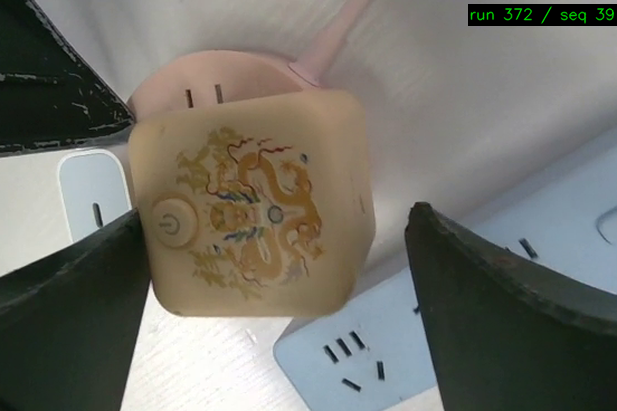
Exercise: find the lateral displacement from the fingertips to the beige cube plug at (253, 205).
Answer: Left 0.6 cm
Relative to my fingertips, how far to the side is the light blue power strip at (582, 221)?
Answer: Right 9.6 cm
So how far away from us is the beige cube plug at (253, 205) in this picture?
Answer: ~11.7 cm
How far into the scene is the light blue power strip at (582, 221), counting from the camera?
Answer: ~14.9 cm
